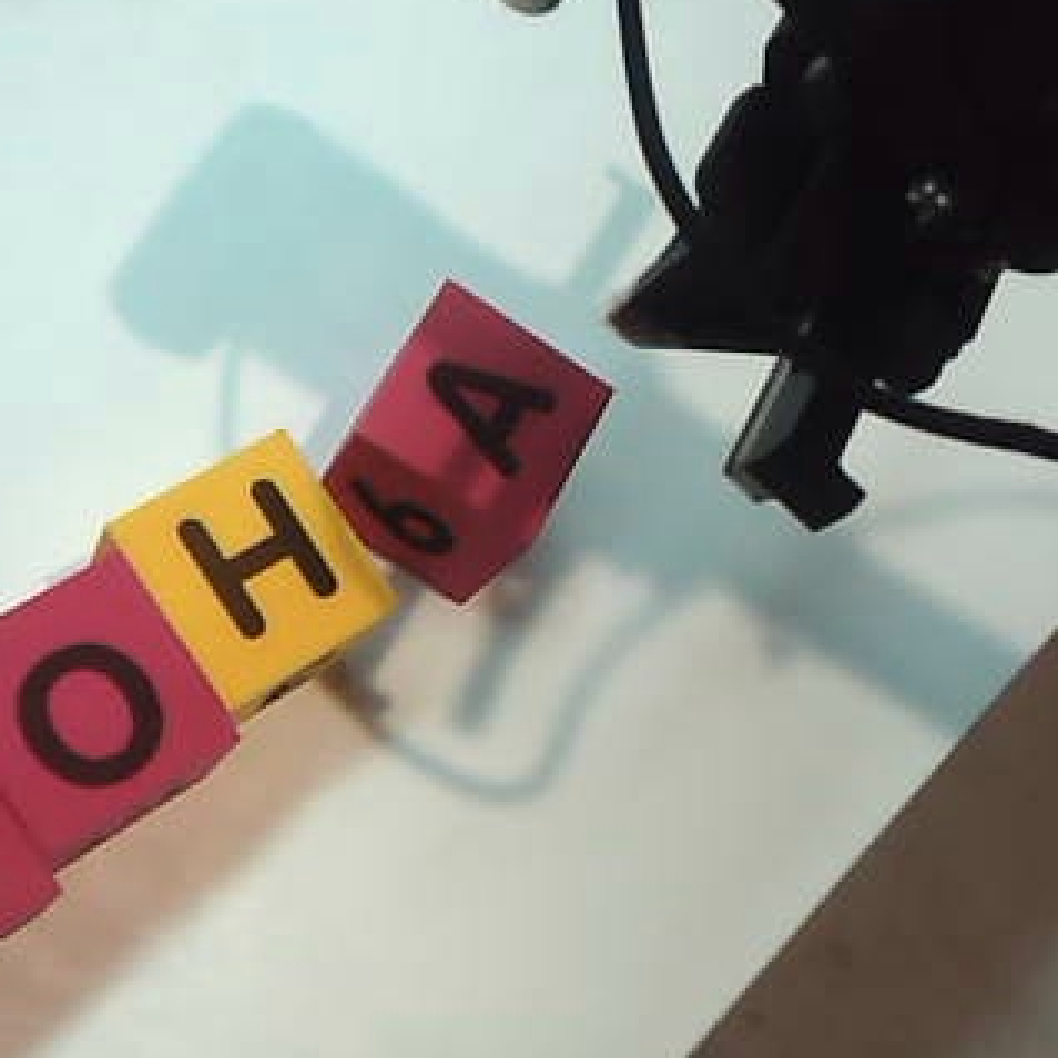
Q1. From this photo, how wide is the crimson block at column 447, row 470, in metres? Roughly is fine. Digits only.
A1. 0.05

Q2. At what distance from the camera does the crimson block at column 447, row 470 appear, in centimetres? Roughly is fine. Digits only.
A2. 36

